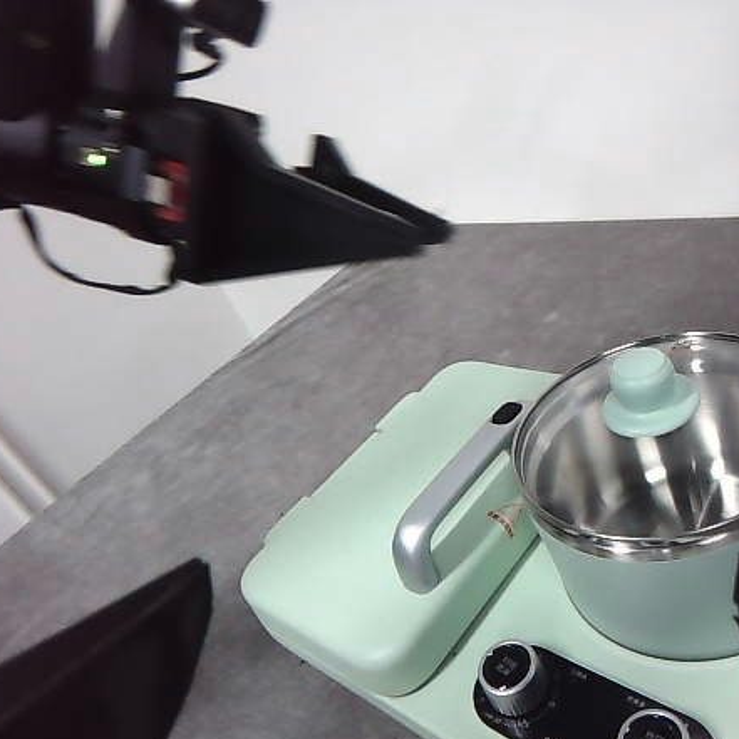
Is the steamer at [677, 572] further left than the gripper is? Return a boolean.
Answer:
False
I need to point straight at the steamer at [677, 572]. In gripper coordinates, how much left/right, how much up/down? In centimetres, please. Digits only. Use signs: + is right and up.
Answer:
(9.3, -12.5)
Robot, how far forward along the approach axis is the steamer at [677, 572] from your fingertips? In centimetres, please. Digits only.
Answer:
18.8
